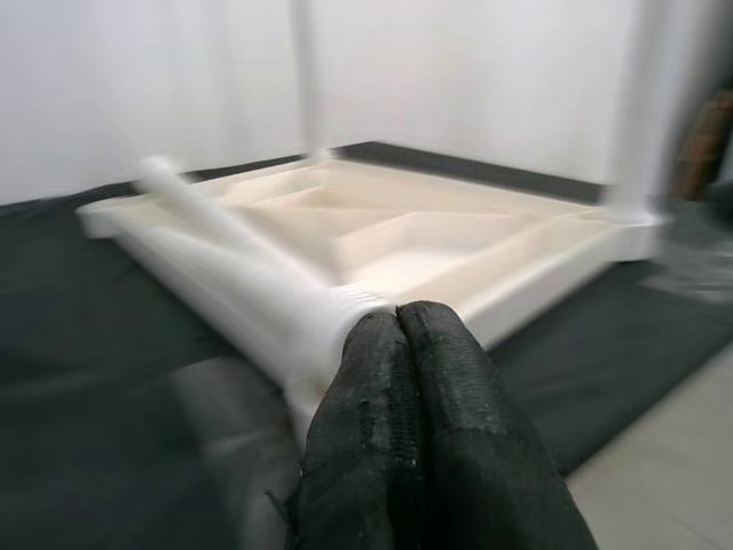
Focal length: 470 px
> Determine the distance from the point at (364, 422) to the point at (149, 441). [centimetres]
23.6
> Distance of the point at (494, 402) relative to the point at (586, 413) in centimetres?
22.9
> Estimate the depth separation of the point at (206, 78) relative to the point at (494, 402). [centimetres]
74.6
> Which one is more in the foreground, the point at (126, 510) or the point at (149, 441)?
point at (126, 510)
